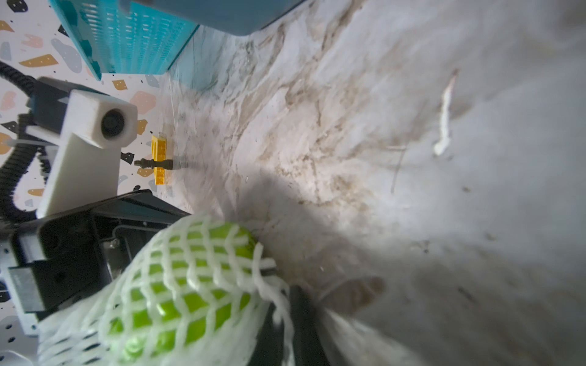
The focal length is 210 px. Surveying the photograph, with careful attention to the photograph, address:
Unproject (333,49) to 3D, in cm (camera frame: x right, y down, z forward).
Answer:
(1.8, -4.8, 8.0)

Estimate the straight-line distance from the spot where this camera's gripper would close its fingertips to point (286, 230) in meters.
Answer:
0.029

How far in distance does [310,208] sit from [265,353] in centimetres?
5.0

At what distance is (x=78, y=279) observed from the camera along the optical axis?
0.131 meters

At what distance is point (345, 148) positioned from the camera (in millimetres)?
76

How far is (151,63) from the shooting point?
1.080 ft

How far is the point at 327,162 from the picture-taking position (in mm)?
83

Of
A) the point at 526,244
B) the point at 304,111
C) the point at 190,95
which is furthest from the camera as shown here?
the point at 190,95

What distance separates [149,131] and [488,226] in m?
0.715

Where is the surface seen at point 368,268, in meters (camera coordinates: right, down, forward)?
(0.027, 0.027, 0.069)

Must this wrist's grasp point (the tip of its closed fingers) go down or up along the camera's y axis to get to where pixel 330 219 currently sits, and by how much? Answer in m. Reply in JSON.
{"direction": "up", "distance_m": 0.037}

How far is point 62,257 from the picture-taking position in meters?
0.123

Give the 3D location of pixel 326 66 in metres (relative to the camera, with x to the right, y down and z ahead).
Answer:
(0.015, -0.044, 0.083)

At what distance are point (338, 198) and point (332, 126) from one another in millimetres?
27

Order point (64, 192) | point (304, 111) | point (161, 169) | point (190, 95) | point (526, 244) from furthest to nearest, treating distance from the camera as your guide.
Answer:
point (161, 169) > point (190, 95) > point (64, 192) > point (304, 111) > point (526, 244)

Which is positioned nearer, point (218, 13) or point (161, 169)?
point (218, 13)

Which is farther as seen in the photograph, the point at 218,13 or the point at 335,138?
the point at 218,13

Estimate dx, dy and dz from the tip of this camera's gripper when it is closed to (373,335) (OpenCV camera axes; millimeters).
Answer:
(27, -3, -27)

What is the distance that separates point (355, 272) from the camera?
73 millimetres

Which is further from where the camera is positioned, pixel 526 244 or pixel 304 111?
pixel 304 111

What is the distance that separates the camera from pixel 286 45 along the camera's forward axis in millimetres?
104

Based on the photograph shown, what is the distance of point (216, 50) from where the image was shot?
0.184 meters

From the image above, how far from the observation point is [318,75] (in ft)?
0.285

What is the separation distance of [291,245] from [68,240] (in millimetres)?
136

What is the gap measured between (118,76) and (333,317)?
694 millimetres

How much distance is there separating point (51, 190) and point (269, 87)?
0.463 feet

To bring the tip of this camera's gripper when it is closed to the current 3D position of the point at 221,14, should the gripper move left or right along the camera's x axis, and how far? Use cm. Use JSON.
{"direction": "left", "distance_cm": 3.4}
